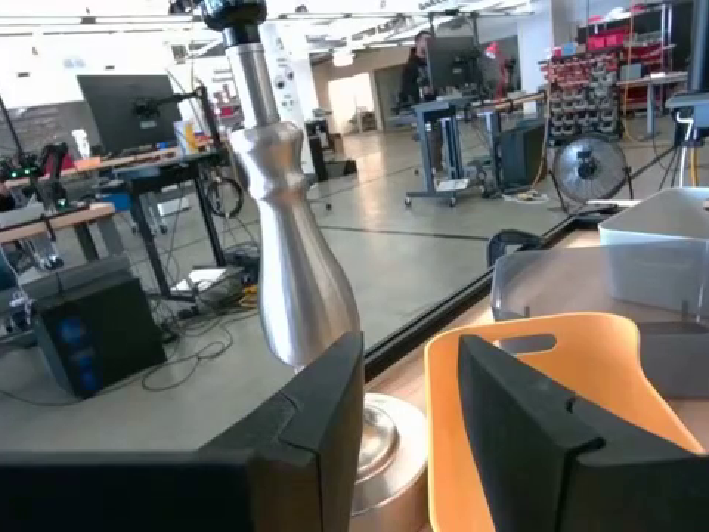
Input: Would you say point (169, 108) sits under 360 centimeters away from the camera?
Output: Yes.
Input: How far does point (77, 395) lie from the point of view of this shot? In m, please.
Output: ~2.443 meters.
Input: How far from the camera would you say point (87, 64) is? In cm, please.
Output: ~407.6 centimeters.
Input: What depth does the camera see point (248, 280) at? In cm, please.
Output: ~334.5 centimeters.
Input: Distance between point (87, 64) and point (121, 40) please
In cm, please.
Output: ~35.6 centimeters.
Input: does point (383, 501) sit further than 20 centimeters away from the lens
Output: Yes.
